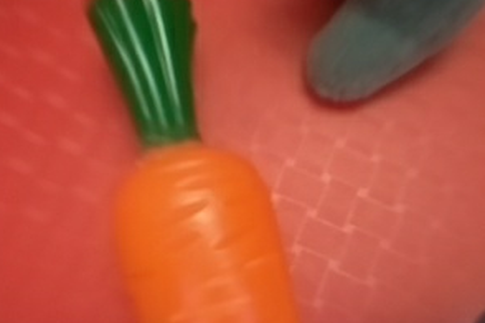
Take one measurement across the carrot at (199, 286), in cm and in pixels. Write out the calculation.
Physical size ≈ 2.8 cm
Opposite edges: (134, 303), (286, 265)
Size in the image = √((286 - 134)² + (303 - 265)²) = 157 px
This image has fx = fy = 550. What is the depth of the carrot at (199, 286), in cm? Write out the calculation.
Depth = focal length · physical size / size in the image = 550 · 2.8 / 157 = 9.8 cm
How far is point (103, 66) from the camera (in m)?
0.125
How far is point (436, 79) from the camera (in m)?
0.126
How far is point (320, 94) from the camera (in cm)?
12.3
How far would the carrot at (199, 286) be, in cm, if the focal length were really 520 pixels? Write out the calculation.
Depth = focal length · physical size / size in the image = 520 · 2.8 / 157 = 9.3 cm
